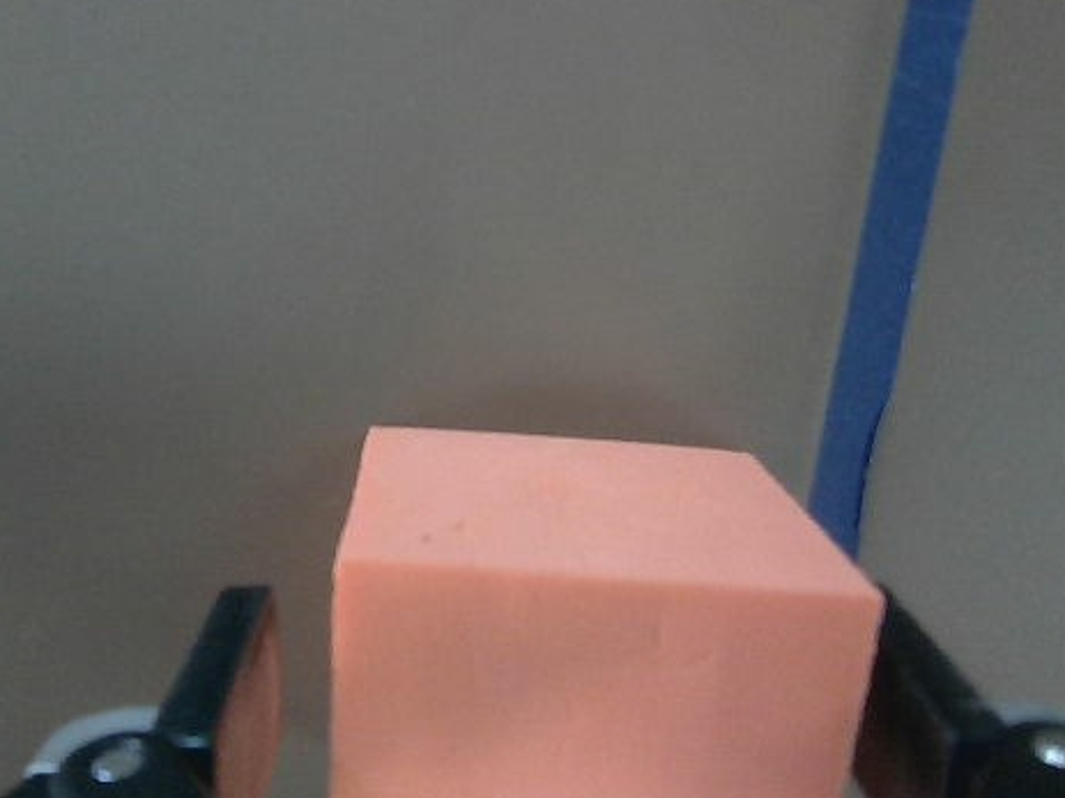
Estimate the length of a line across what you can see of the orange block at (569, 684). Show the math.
Actual size ≈ 5.9 cm
Edge pixels: (335, 673), (861, 699)
Size in the image = √((861 - 335)² + (699 - 673)²) = 527 px
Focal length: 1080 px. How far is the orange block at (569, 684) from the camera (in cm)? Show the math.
Distance from the camera = focal length × actual size / size in the image = 1080 × 5.9 / 527 = 12.1 cm
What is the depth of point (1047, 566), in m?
0.18
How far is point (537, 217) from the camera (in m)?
0.17
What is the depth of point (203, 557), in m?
0.18
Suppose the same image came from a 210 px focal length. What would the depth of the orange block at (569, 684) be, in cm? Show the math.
Distance from the camera = focal length × actual size / size in the image = 210 × 5.9 / 527 = 2.4 cm
